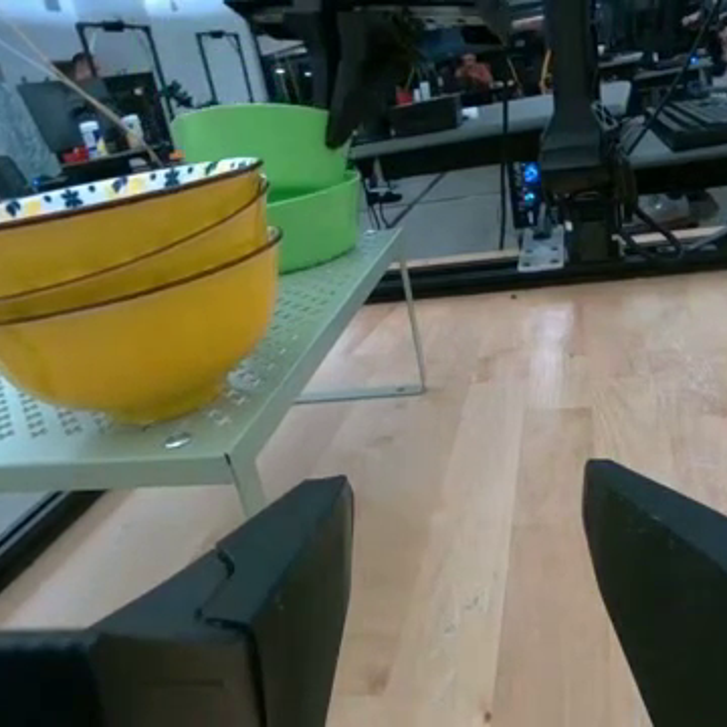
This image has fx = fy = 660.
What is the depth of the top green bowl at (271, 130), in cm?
40.2
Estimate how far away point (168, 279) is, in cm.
20.0
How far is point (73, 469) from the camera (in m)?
0.229
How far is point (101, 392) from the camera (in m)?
0.218
